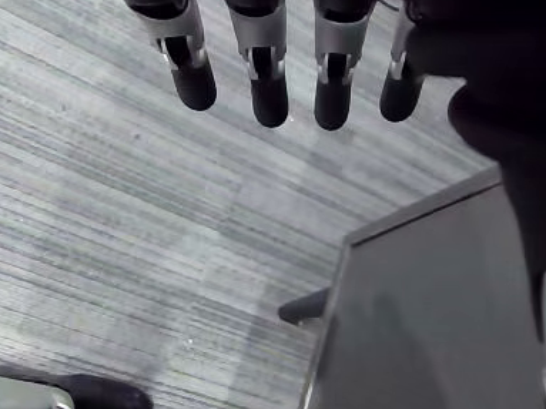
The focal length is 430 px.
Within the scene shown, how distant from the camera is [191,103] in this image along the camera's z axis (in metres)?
0.18

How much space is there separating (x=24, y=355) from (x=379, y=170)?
0.58 meters

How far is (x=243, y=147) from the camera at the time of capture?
717 mm

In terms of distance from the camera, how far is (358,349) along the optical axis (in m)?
0.33

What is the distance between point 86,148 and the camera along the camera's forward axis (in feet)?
2.13

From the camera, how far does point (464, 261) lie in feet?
0.80

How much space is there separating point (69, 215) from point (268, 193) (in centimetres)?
27.1

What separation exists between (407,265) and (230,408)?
42.3 cm

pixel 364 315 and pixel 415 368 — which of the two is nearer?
pixel 415 368

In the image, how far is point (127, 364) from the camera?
60.6 centimetres

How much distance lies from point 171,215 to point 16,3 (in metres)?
0.36

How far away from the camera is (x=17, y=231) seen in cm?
60.5

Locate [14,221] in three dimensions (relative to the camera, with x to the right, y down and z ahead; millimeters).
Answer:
(-312, 19, 607)

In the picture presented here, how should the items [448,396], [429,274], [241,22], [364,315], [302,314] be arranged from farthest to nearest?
[302,314] > [364,315] > [429,274] > [448,396] > [241,22]

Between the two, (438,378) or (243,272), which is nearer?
(438,378)

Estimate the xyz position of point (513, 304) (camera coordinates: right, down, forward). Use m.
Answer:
(0.116, 0.049, 0.195)

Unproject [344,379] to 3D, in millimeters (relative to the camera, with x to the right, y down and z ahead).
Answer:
(56, 136, 337)

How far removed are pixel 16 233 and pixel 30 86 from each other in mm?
200

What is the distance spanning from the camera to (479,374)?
202 millimetres

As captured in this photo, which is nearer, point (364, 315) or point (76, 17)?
point (364, 315)

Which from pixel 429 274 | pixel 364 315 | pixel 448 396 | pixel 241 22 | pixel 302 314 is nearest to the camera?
pixel 241 22

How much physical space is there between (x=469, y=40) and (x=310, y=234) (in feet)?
2.23

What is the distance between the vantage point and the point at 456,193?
278mm
